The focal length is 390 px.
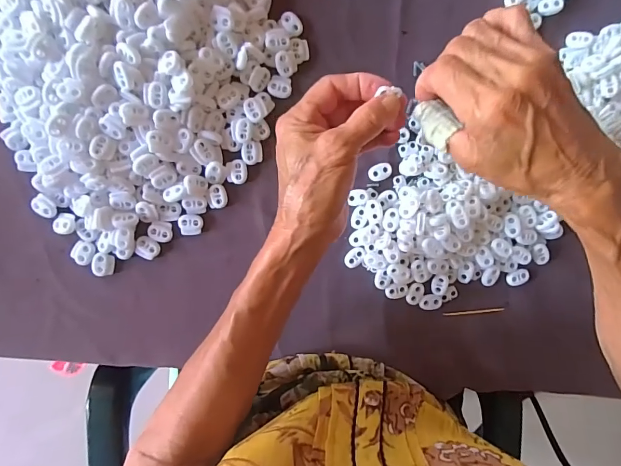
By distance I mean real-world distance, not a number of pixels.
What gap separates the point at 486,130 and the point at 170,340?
33.6 cm

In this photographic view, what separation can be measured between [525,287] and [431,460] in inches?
8.15

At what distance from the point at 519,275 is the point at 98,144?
0.408 metres

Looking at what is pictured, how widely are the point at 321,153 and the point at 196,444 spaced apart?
22.0 centimetres

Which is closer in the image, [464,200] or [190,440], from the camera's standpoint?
[190,440]

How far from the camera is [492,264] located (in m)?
0.382

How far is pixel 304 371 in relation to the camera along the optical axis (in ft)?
1.224

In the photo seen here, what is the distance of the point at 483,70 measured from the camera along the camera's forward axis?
21.7cm

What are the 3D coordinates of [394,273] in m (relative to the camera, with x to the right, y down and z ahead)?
(0.082, 0.040, 0.384)

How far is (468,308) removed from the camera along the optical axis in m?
0.394

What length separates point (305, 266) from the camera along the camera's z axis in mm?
276

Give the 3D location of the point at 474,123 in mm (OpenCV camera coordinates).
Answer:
(89, -59, 214)

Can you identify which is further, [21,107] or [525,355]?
[525,355]

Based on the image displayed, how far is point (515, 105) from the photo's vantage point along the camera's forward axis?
202 millimetres

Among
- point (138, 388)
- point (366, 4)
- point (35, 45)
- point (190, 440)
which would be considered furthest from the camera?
point (138, 388)

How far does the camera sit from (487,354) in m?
0.397

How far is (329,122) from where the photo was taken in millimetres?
280

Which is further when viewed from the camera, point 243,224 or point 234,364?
point 243,224

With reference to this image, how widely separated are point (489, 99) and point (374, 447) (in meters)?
0.248

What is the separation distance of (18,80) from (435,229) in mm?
383

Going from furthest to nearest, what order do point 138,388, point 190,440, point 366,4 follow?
point 138,388
point 366,4
point 190,440

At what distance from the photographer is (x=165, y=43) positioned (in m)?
0.332

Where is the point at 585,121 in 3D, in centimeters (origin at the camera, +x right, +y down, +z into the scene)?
(15.3, -6.2, 21.9)
